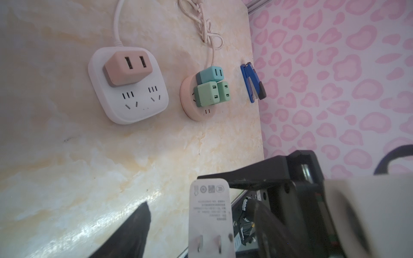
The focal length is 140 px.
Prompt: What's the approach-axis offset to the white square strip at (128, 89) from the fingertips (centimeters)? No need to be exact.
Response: Approx. 15 centimeters.

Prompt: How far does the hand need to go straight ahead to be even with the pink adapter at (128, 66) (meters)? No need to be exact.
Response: Looks like 0.11 meters.

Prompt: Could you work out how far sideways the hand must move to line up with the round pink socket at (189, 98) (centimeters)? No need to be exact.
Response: Close to 2 centimeters to the left.

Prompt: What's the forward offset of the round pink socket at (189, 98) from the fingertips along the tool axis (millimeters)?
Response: Estimated 231 millimeters.

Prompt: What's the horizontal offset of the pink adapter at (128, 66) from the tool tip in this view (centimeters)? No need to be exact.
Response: For the pink adapter at (128, 66): 8 centimeters to the left.

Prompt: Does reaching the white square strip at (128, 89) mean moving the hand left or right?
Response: The white square strip at (128, 89)? left.

